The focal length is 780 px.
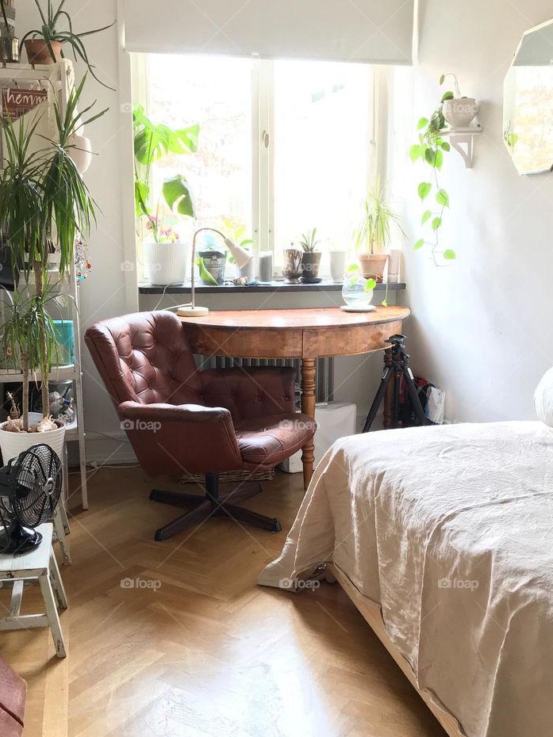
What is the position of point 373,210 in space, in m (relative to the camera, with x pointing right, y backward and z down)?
(0.51, -4.16, -0.84)

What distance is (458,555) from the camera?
1.70m

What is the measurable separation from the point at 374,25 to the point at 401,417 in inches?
76.5

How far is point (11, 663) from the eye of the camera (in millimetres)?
2192

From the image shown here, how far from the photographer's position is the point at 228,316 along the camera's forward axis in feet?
11.8

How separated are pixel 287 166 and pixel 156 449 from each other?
190cm

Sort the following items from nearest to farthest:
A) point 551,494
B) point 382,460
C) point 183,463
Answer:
point 551,494 < point 382,460 < point 183,463

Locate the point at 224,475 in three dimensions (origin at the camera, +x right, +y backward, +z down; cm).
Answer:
(-24, -366, 50)

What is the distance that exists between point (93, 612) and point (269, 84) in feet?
9.01

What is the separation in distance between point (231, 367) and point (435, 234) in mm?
1200

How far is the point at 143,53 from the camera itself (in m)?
3.67

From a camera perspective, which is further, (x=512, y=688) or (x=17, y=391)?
(x=17, y=391)

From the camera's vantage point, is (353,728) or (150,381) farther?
(150,381)

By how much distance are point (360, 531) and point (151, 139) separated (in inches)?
92.8

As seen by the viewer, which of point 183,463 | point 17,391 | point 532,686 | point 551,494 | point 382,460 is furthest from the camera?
point 17,391

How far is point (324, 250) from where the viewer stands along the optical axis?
4249 millimetres

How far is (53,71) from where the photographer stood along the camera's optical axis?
2947mm

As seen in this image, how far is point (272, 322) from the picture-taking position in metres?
3.32

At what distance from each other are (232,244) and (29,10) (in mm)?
1367

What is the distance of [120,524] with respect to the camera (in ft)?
10.4

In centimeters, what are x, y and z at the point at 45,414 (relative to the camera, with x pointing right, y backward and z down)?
(-85, -290, 17)

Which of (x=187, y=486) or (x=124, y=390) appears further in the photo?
(x=187, y=486)

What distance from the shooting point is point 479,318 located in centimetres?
342
